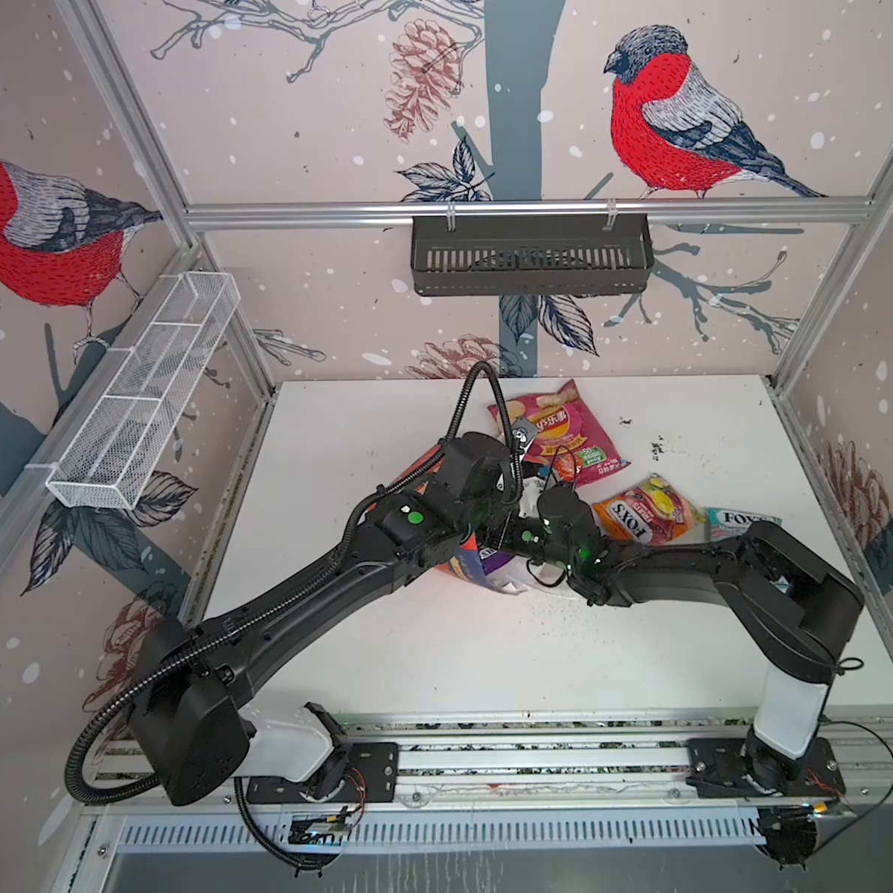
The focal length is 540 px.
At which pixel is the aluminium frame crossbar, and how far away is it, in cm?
(194, 217), 94.2 cm
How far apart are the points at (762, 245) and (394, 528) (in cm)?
89.1
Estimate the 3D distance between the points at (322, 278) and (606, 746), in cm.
95.4
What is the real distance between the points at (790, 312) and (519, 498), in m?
0.81
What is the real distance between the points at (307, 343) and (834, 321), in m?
1.11
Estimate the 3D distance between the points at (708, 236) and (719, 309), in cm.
18.5
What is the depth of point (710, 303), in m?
1.13
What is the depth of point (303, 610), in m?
0.46
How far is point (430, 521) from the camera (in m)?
0.55
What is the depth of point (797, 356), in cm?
119.6
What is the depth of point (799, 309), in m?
1.13
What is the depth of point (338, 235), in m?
1.01
